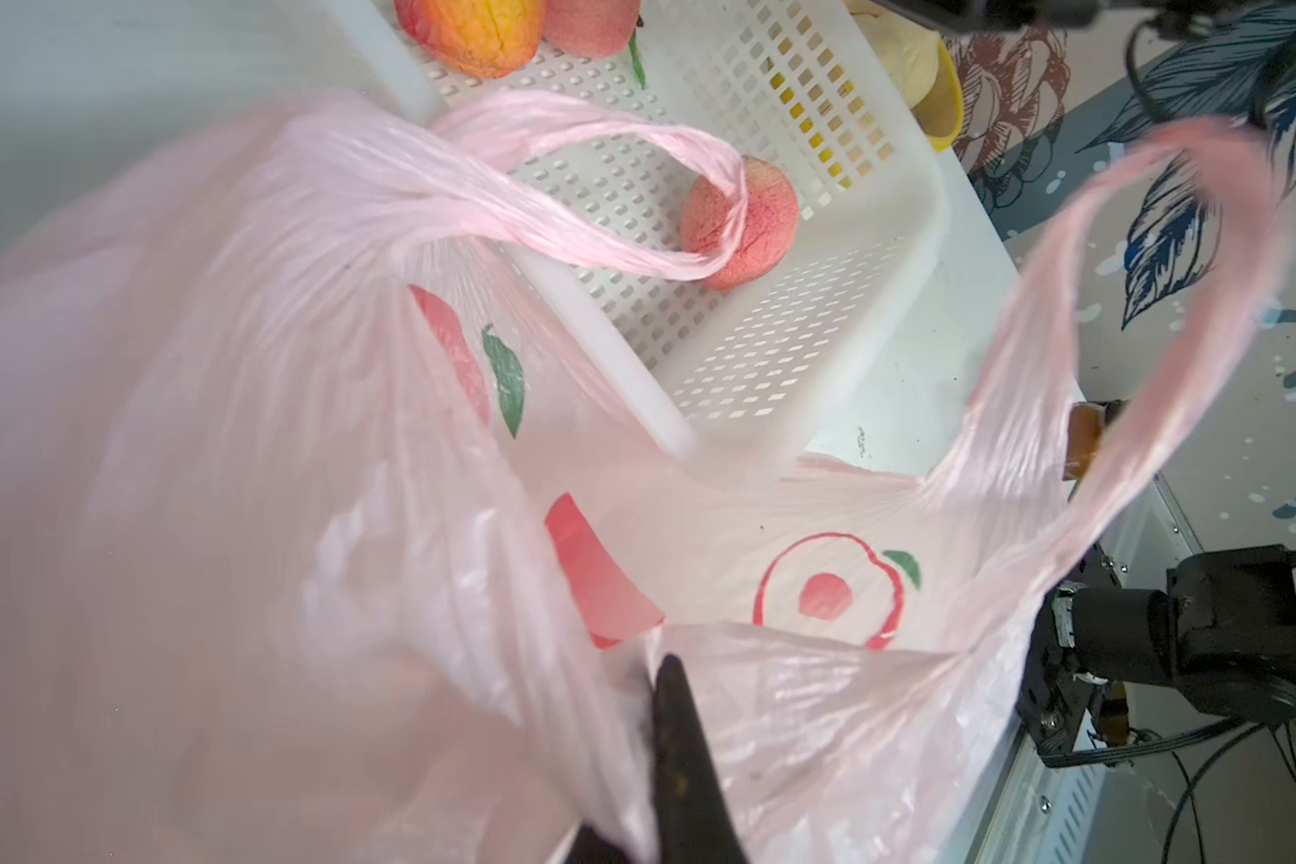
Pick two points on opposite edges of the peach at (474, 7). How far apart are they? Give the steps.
True size ~ 6.8 cm
Edges: (395, 7), (544, 7)
Size in the image = 544 - 395 = 149 px
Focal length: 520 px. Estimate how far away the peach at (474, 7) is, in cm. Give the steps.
Depth = focal length * true size / size in the image = 520 * 6.8 / 149 = 23.7 cm
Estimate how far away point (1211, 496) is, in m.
0.588
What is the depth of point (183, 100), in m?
0.216
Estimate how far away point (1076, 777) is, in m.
0.382
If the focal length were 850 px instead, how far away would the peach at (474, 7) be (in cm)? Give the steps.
Depth = focal length * true size / size in the image = 850 * 6.8 / 149 = 38.8 cm
